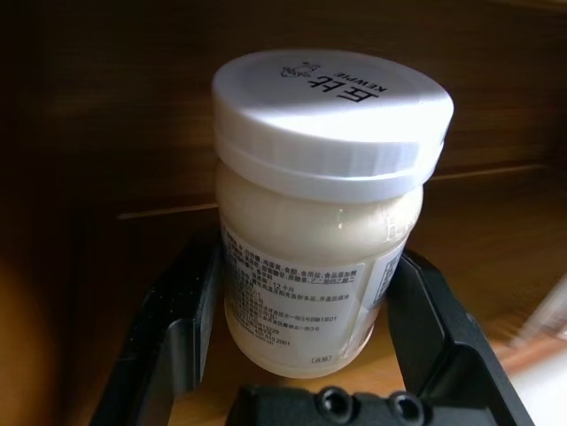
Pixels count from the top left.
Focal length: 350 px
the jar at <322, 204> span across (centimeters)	4.3
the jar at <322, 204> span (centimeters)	8.8
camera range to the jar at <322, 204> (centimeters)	6.4
